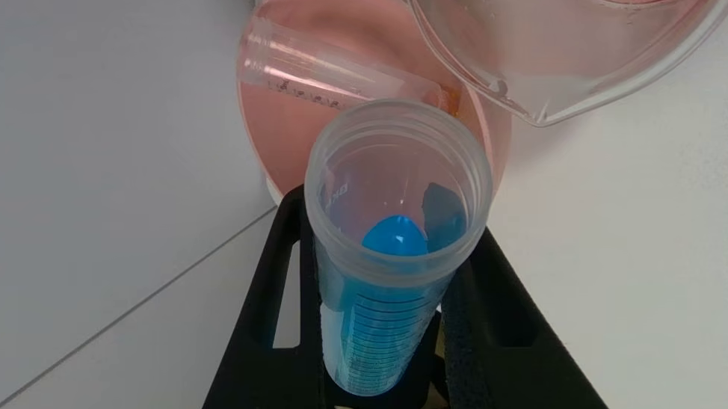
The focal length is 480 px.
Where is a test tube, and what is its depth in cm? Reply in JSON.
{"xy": [295, 63], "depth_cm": 22.7}
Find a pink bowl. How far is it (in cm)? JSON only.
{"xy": [365, 24], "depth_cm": 26.1}
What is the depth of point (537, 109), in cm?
14.1
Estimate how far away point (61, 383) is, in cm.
34.6
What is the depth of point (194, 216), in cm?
38.2
